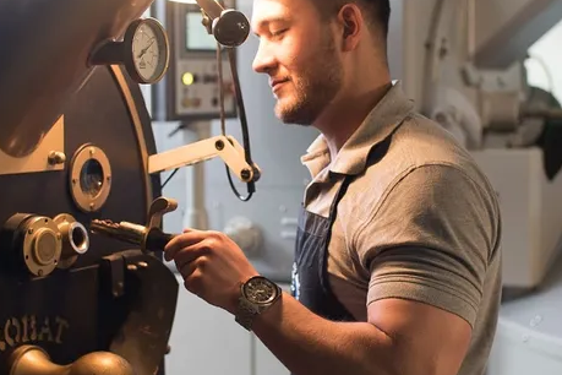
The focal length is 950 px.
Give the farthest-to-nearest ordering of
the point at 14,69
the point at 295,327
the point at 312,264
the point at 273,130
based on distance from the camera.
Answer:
the point at 273,130 → the point at 312,264 → the point at 295,327 → the point at 14,69

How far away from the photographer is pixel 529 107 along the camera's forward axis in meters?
2.66

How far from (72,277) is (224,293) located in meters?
0.17

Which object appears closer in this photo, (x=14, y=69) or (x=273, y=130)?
(x=14, y=69)

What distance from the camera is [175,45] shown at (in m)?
2.06

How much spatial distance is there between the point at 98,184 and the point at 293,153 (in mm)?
1157

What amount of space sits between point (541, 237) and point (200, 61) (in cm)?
88

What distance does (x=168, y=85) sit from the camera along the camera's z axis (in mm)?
2020

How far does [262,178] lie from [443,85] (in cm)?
47

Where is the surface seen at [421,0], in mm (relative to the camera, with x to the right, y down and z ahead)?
(311, -413, 2109)

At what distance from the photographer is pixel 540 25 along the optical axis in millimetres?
2430

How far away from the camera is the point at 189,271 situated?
41.5 inches

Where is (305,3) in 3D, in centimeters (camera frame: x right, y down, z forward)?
(3, -25, 128)

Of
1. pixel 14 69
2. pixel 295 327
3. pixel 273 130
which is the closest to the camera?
pixel 14 69

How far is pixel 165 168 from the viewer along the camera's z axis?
3.70ft

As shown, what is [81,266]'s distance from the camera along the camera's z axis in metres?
1.04

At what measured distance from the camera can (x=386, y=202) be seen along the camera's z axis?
1105 mm

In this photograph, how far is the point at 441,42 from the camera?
2.22m

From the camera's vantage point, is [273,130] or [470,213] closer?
[470,213]

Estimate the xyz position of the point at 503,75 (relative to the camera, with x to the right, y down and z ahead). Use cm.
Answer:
(59, -29, 252)

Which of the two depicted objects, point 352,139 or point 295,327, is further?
point 352,139

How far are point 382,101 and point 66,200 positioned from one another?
471 mm

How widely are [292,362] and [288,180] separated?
1182 millimetres
